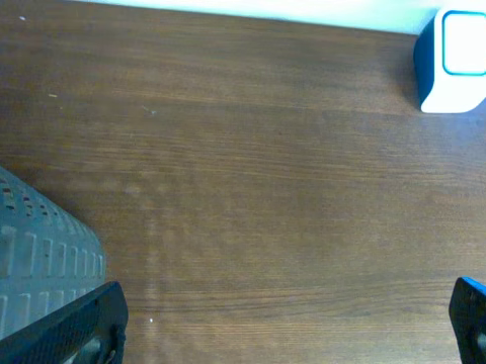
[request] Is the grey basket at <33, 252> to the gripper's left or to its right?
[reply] Should be left.
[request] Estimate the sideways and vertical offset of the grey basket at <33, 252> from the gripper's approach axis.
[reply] You'd move 158 mm to the left and 55 mm down.
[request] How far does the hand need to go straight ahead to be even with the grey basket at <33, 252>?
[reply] Still 91 mm.
